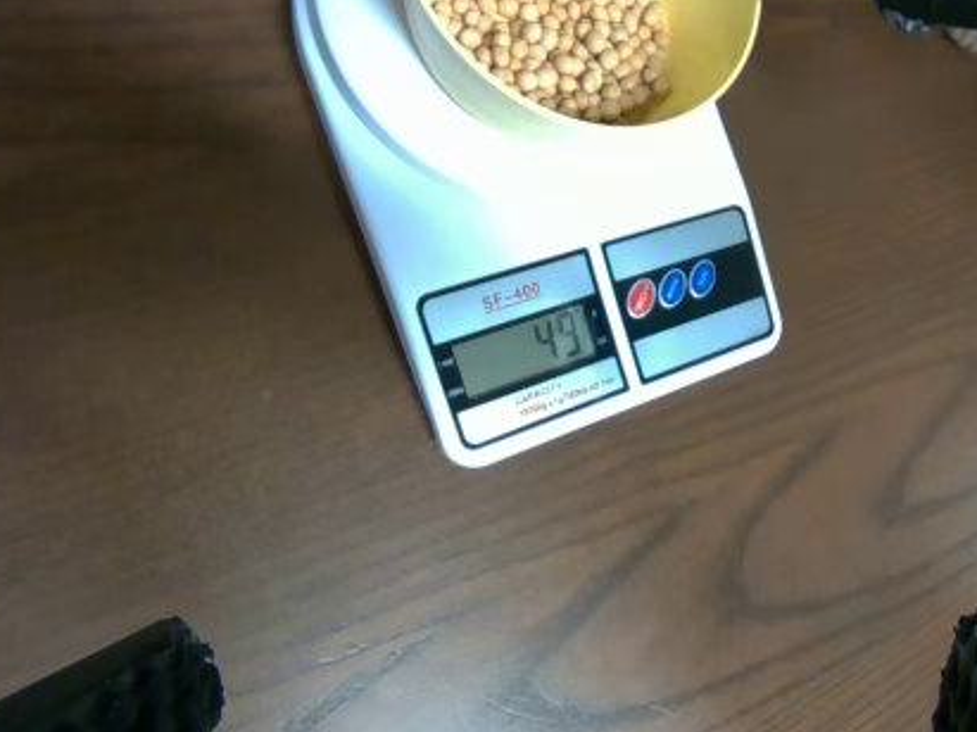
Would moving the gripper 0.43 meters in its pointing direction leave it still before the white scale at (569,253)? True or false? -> false
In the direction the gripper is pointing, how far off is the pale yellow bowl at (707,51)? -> 216 millimeters
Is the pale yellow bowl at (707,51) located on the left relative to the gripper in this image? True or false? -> false
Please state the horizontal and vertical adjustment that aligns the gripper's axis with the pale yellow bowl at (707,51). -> right 42 millimeters, then up 65 millimeters
